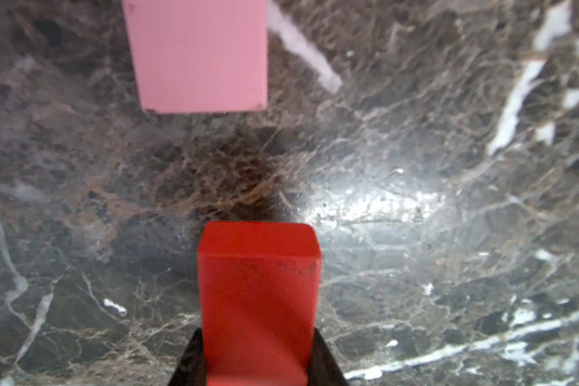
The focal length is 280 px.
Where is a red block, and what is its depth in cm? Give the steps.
Pixel: (257, 260)
Opposite edges: (202, 322), (314, 324)
Size in the image = sqrt((314 - 202)**2 + (324 - 322)**2) = 112 px
Real size ~ 2.8 cm
Distance from the camera = focal length * real size / size in the image = 280 * 2.8 / 112 = 7.0 cm
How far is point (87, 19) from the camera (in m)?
0.07
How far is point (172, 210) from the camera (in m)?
0.09
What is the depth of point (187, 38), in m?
0.06
